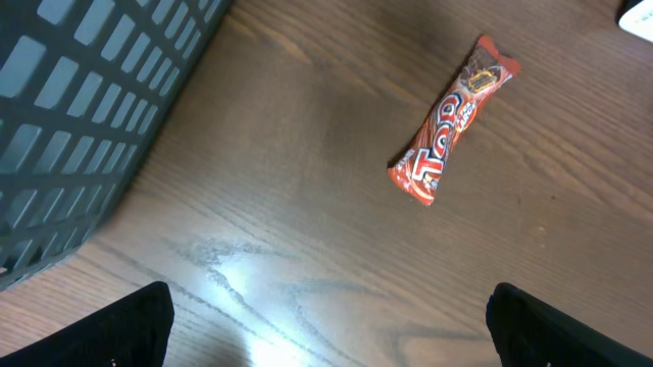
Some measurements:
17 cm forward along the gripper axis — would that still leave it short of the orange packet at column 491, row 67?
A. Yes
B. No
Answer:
A
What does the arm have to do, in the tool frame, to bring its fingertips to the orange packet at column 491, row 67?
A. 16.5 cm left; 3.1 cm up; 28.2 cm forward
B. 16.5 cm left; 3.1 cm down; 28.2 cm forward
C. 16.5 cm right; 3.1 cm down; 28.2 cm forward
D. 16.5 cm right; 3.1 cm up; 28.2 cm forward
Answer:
D
